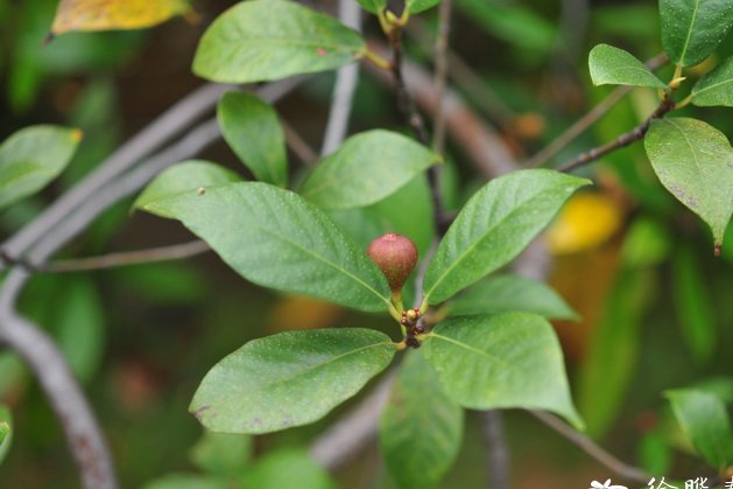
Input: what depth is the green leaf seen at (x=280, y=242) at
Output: 10.4 inches
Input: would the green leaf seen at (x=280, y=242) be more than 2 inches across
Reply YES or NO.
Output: NO
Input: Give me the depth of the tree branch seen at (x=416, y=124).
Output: 12.4 inches
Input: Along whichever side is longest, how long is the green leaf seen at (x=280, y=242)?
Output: 2.3 inches
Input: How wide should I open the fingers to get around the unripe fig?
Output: 0.4 inches
